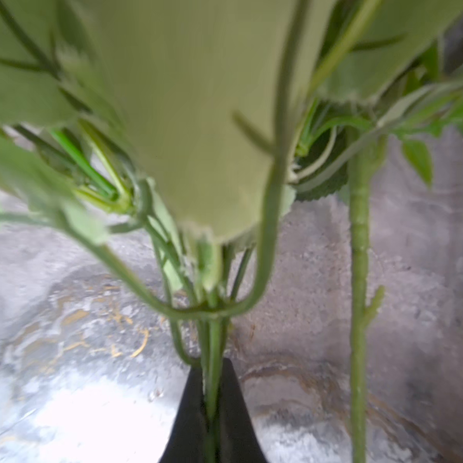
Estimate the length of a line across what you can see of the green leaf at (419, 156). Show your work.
Real size ≈ 1.8 cm
Edges: (406, 139), (433, 174)
Size in pixels = √((433 − 406)² + (174 − 139)²) = 44 px
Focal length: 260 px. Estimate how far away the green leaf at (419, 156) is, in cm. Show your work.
Distance = focal length × real size / size in pixels = 260 × 1.8 / 44 = 10.6 cm
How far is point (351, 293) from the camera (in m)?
0.111
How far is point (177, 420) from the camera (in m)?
0.065
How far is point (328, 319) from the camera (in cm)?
11.1
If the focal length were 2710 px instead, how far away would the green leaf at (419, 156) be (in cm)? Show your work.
Distance = focal length × real size / size in pixels = 2710 × 1.8 / 44 = 110.9 cm
